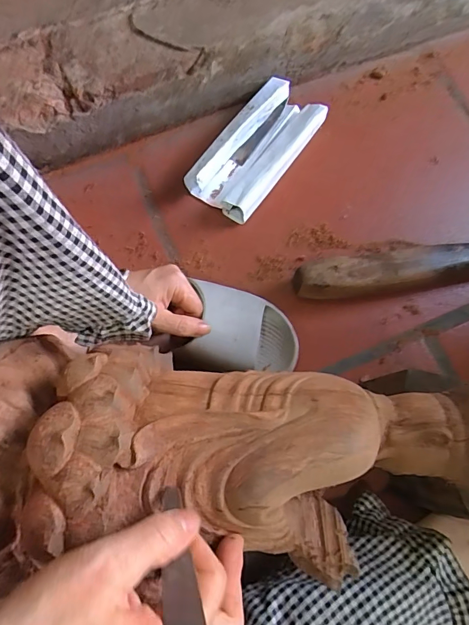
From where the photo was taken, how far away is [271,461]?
244 millimetres

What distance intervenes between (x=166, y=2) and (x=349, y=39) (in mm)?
285

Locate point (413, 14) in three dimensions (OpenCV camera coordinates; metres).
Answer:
(0.292, -0.488, 0.660)

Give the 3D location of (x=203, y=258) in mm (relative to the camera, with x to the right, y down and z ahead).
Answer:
(-41, -70, 525)

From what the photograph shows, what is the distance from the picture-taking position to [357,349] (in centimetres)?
51.6

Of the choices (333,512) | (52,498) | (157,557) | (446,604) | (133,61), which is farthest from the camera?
(133,61)

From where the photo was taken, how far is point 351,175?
605mm

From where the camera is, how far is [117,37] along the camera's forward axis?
0.50 m

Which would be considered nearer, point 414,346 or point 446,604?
point 446,604

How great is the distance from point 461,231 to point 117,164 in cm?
50.4

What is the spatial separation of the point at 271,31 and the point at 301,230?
26.7 centimetres

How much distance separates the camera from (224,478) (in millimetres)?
245

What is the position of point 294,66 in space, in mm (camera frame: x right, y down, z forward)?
(91, -374, 613)

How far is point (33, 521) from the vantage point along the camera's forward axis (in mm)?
222

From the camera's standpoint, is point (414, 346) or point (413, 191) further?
point (413, 191)

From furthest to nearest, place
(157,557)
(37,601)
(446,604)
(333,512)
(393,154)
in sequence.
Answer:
(393,154)
(446,604)
(333,512)
(157,557)
(37,601)

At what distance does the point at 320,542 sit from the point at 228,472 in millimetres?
84

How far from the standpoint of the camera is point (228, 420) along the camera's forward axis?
26.5 centimetres

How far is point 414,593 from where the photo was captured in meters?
0.34

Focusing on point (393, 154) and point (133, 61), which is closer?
point (133, 61)

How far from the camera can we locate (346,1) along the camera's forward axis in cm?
59.2

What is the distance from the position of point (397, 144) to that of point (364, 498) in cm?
52.1

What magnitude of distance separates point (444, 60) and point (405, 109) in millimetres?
146
